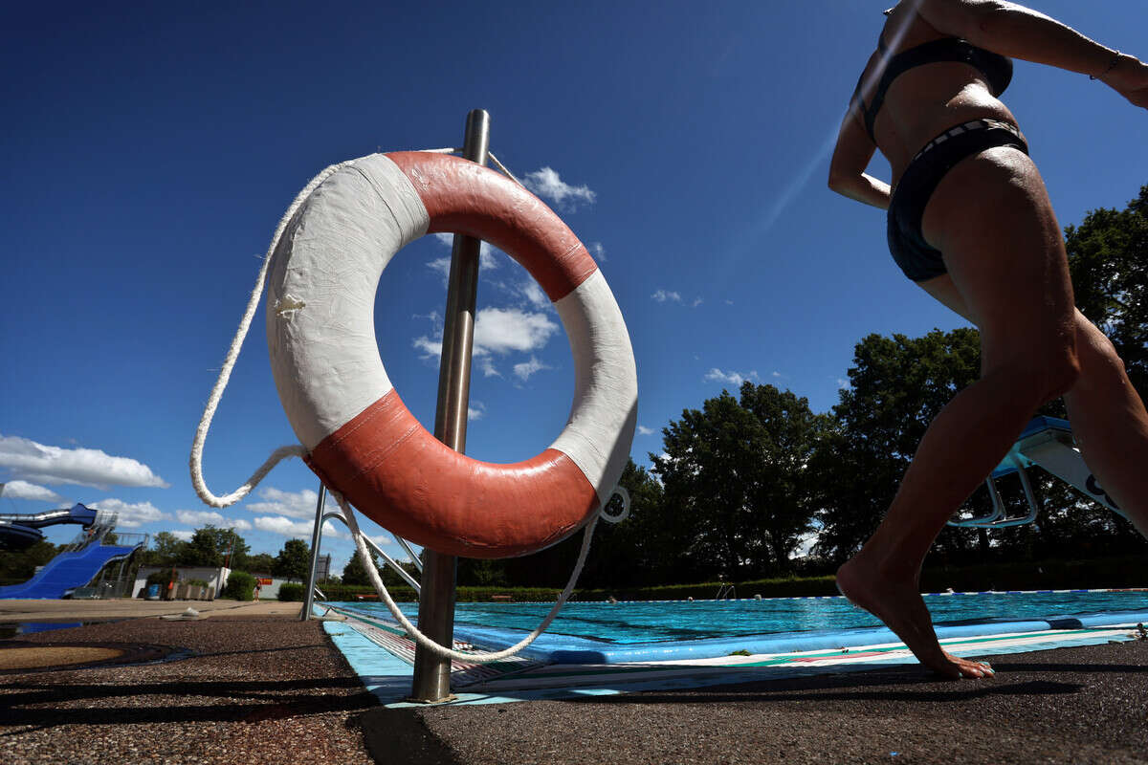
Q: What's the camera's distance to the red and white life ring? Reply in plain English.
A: The camera sees the red and white life ring at a depth of 1029 mm.
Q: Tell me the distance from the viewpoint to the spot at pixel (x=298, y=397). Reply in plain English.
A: The distance between the camera and the spot at pixel (x=298, y=397) comes out to 996 mm.
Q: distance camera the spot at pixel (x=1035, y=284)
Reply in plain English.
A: Seen from the camera, the spot at pixel (x=1035, y=284) lies at a depth of 893 mm.
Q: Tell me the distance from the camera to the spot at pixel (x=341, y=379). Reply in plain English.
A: The spot at pixel (x=341, y=379) appears at a camera distance of 1016 mm.
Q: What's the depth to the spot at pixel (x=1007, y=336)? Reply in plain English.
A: The depth of the spot at pixel (x=1007, y=336) is 903 mm.
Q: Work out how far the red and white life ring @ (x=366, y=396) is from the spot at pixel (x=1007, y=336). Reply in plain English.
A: The straight-line distance between the red and white life ring @ (x=366, y=396) and the spot at pixel (x=1007, y=336) is 956 mm.
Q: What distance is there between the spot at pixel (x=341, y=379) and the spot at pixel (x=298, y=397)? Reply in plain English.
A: Taking depth into account, the spot at pixel (x=341, y=379) and the spot at pixel (x=298, y=397) are 69 mm apart.
